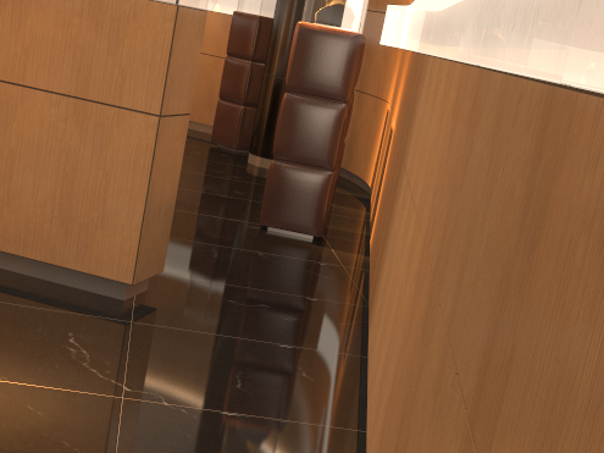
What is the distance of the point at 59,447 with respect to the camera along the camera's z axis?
11.5ft

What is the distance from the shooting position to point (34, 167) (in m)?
5.30

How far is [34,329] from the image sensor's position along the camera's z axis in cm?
464

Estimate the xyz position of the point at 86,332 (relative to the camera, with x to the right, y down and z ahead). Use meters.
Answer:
(-0.95, 0.47, 4.72)

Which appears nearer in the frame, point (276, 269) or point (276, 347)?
point (276, 347)

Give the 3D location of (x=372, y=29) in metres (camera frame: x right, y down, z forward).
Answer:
(0.73, -2.04, 11.33)

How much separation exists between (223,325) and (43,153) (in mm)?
1213

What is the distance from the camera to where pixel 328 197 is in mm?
7765

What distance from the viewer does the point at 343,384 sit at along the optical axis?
4712mm

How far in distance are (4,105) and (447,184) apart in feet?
10.4

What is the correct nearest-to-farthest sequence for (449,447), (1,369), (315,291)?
1. (449,447)
2. (1,369)
3. (315,291)

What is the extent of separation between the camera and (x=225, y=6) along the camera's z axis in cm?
1306

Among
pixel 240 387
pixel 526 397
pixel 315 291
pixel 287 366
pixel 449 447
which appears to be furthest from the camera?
pixel 315 291

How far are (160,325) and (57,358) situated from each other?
787mm

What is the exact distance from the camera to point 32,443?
348 cm

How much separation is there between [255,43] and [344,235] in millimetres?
4111

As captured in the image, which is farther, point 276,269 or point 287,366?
point 276,269

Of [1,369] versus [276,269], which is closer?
[1,369]

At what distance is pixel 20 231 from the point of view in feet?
17.6

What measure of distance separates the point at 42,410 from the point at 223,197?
525 centimetres

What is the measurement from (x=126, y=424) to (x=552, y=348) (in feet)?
9.28

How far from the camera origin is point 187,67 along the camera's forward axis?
5302mm

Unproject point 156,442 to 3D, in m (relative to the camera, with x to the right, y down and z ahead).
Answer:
(-0.50, 0.74, 3.69)
